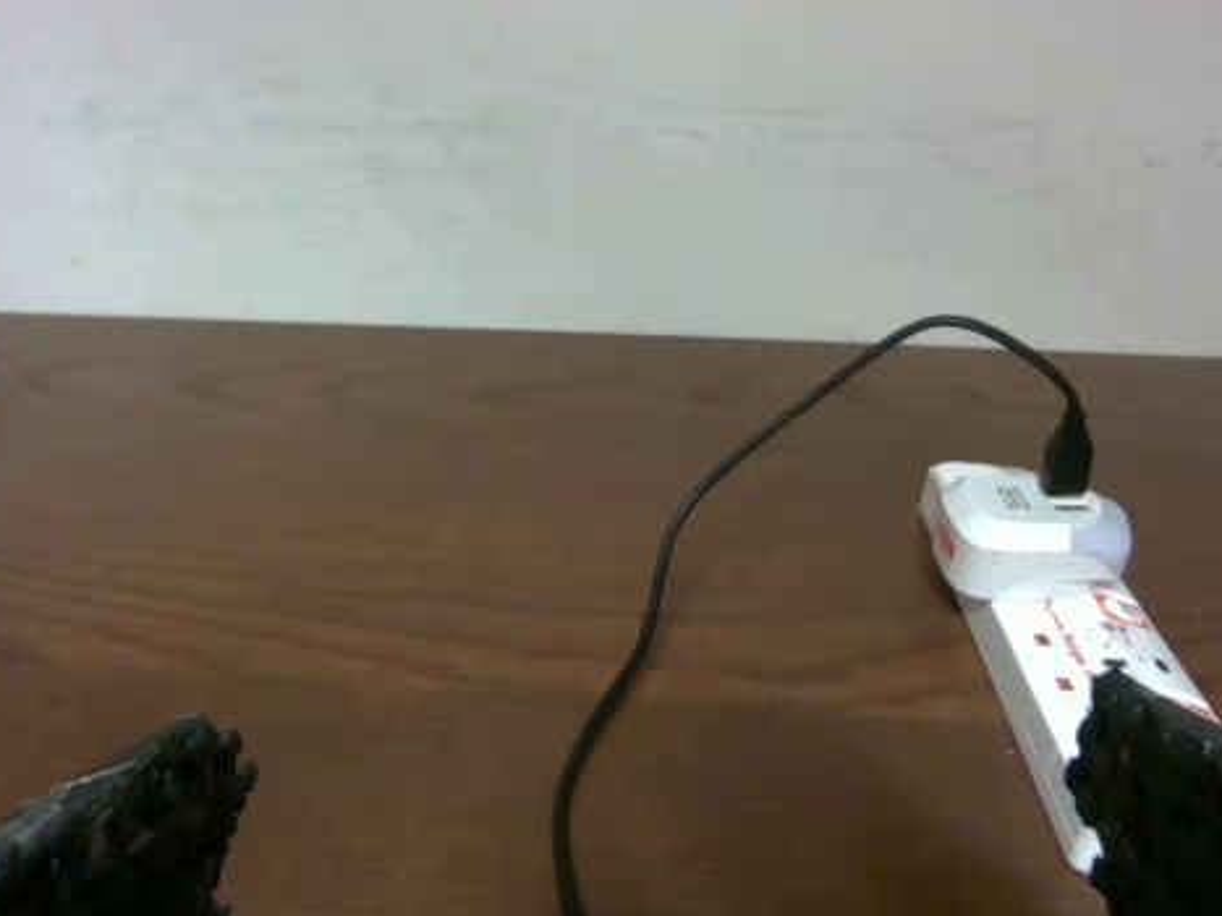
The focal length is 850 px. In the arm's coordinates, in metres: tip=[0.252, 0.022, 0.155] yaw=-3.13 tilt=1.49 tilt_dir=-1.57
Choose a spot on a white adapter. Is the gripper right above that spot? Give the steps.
White adapter: at (1029, 548)
Where the gripper would land: below the picture
Gap right in the picture ≈ 0.153 m
Gap up in the picture ≈ 0.200 m
Picture right, in the arm's axes = (cos(yaw), sin(yaw)) = (cos(-3.13), sin(-3.13)) = (-1.000, -0.012)
Picture up, in the arm's axes = (-sin(yaw), cos(yaw)) = (0.012, -1.000)
Move = gap right × picture right + gap up × picture up = 0.153 × (-1.000, -0.012) + 0.200 × (0.012, -1.000) = (-0.151, -0.202) m
New position = tip + move = (0.252, 0.022) + (-0.151, -0.202) = (0.101, -0.180) m
Distance to move = √((-0.151)² + (-0.202)²) = 0.252 m
Lined up (within 0.02 m)? 0.252 ≥ 0.02, so no
